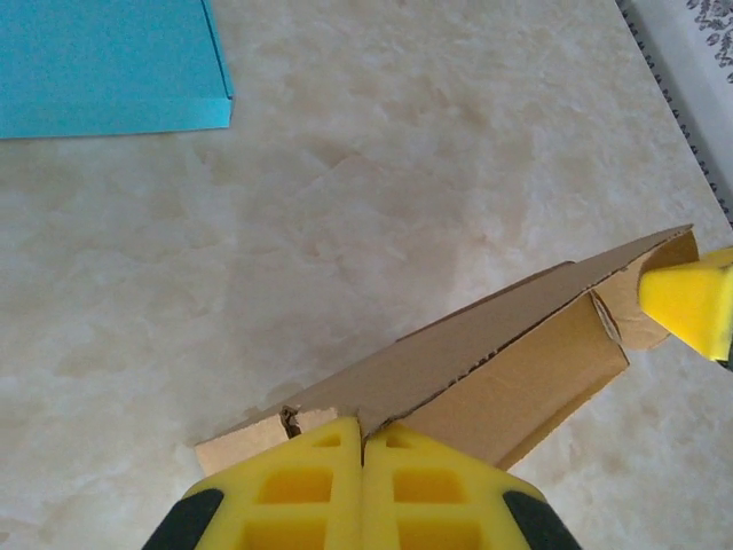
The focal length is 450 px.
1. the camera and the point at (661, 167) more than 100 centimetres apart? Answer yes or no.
no
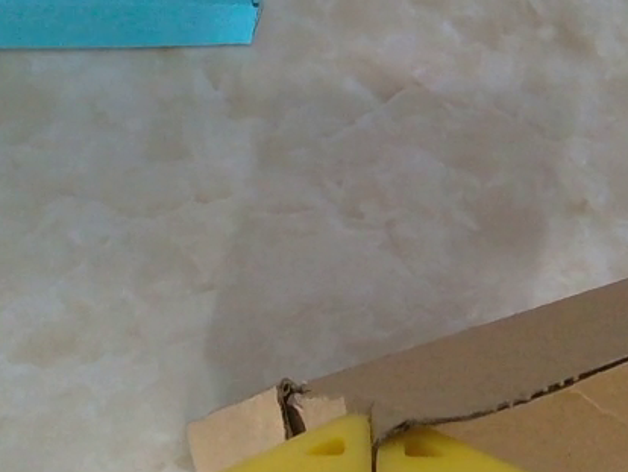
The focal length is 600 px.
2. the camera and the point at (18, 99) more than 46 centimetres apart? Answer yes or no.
no
